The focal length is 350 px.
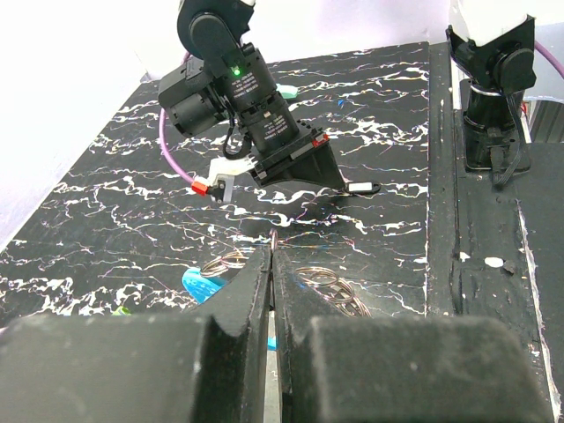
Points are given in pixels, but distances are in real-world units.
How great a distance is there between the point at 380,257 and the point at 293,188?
17.0 cm

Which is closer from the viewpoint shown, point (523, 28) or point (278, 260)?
point (278, 260)

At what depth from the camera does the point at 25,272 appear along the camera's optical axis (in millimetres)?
561

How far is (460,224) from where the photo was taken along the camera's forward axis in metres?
0.400

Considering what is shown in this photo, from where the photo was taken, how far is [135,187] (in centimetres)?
62.3

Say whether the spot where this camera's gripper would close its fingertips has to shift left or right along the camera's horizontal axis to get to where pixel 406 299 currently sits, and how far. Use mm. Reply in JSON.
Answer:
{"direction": "right", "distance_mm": 140}

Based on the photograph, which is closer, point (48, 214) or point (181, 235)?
point (181, 235)

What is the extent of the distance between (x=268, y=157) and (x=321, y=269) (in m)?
0.145

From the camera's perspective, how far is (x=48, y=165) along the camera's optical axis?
0.700 m

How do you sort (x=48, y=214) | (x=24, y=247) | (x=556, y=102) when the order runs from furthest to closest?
(x=48, y=214) → (x=24, y=247) → (x=556, y=102)

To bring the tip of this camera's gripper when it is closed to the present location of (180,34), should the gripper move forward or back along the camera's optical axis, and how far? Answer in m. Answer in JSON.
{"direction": "forward", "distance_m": 0.164}

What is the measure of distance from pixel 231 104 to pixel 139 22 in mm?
634

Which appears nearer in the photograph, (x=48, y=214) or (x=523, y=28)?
(x=523, y=28)

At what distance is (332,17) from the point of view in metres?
0.689

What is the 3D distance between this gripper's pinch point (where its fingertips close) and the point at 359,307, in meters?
0.251

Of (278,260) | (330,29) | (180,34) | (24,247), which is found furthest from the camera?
(330,29)

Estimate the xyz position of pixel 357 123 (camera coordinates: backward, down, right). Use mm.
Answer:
(-558, -147, 132)

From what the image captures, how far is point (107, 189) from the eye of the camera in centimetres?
64.3

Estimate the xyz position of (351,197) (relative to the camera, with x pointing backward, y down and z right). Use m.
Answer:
(-0.466, -0.022, 0.102)

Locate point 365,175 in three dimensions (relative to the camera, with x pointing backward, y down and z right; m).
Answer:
(-0.483, -0.054, 0.126)

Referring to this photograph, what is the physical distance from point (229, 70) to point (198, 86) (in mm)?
41

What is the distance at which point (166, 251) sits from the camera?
1.647ft

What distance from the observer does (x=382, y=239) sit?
41.4 cm

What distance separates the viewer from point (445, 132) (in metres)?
0.500

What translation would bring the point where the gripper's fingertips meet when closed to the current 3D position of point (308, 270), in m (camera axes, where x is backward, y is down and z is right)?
(-0.265, 0.050, 0.042)

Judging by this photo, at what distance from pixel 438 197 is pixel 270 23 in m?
0.539

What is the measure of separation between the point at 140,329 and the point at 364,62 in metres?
0.730
